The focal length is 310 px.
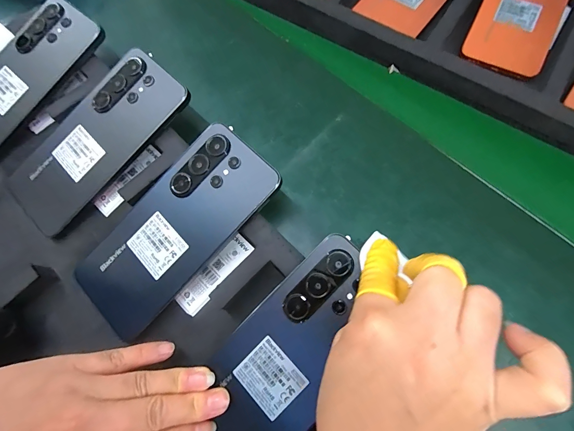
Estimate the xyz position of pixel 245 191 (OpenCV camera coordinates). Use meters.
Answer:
(-0.031, -0.018, 0.236)

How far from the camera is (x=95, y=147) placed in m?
0.268

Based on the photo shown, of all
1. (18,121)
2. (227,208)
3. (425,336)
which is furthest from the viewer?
(18,121)

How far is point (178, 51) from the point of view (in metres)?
0.335

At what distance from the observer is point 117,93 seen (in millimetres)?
271

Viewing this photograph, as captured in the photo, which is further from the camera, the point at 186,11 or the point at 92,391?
the point at 186,11

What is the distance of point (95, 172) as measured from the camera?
26.6 centimetres

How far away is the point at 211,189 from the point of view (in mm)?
241

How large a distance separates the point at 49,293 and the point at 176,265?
11.1cm

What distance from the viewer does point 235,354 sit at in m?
0.217

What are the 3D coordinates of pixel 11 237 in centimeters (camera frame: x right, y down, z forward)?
(-23.3, 1.9, 26.7)

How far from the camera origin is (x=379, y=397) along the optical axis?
0.441 feet

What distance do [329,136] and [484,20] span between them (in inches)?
8.50

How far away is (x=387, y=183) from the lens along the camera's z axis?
278 millimetres

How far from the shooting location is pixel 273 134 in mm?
298

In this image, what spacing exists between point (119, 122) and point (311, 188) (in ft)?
0.573

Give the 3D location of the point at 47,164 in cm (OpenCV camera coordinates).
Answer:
(-20.8, -4.4, 27.3)

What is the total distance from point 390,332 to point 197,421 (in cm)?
14.4

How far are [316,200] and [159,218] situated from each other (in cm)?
13.0

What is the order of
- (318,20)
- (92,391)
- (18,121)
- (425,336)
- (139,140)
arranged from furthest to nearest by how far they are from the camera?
1. (318,20)
2. (18,121)
3. (139,140)
4. (92,391)
5. (425,336)

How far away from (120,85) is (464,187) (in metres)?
0.309

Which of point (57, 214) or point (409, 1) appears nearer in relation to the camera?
point (57, 214)

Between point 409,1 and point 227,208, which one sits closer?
point 227,208
